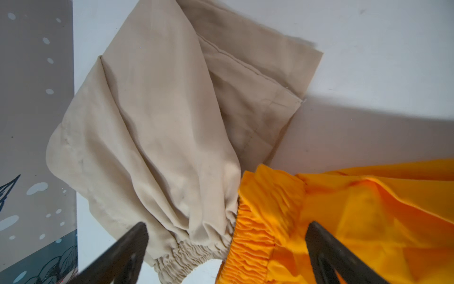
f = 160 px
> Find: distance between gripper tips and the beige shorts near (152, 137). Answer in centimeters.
About 11.1 cm from the beige shorts near (152, 137).
